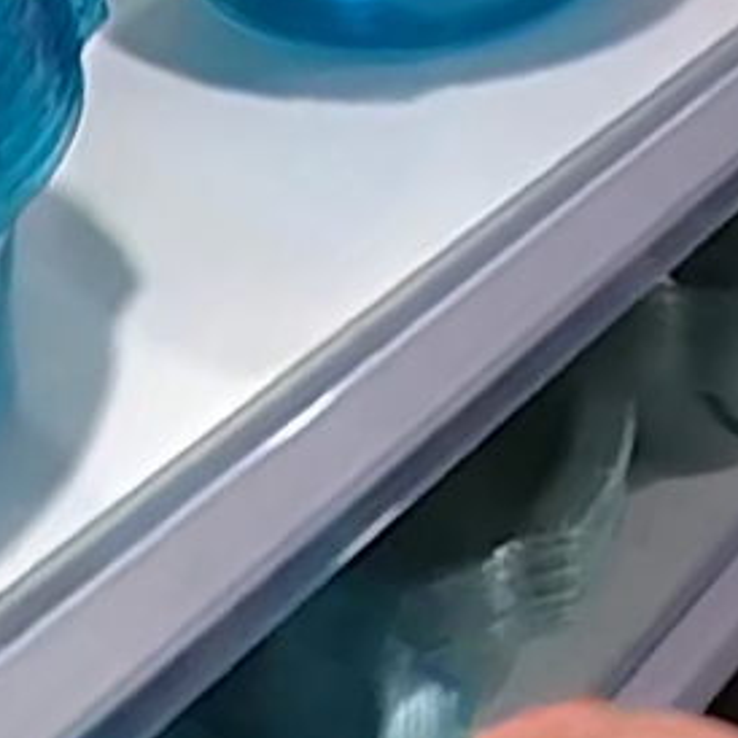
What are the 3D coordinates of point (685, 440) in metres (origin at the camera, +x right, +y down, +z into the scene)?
(0.150, 0.034, 0.807)

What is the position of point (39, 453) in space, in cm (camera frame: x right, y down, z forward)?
(-8.3, 2.1, 43.4)

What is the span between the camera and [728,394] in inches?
30.38

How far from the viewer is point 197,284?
1.590 ft

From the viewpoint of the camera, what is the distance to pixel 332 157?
526 millimetres

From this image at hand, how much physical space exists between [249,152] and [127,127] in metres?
0.043

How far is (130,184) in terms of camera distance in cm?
51.8

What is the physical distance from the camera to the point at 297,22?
0.599 m

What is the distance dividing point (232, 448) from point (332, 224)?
10.4 cm

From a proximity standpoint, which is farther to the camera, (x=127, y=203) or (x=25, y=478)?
(x=127, y=203)

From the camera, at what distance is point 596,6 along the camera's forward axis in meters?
0.605

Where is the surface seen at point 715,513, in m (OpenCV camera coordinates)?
(0.168, 0.070, 0.825)

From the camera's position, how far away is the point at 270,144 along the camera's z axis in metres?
0.533

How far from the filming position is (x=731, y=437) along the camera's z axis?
813mm

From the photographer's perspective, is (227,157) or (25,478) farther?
(227,157)

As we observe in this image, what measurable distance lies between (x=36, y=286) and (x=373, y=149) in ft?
0.373

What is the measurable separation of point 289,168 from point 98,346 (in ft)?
0.294

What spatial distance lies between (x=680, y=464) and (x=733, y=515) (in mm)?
44

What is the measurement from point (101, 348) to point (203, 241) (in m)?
0.048

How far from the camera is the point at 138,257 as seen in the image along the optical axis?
49.7 centimetres
